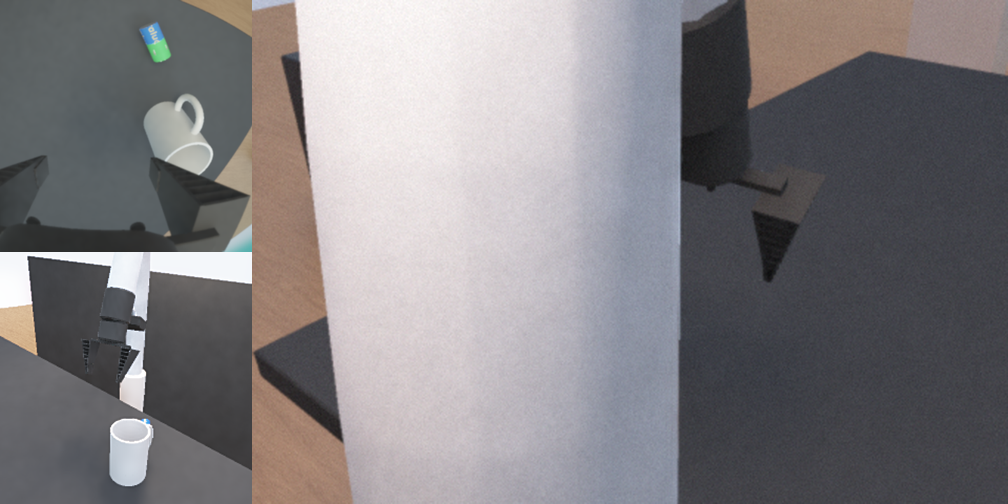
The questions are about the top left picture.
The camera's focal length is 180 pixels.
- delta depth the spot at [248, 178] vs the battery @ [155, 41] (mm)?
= 1607
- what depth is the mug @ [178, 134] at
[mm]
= 218
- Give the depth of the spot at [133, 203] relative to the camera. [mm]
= 457
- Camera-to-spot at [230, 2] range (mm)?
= 728
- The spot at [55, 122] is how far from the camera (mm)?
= 281
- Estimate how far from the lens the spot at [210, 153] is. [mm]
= 220
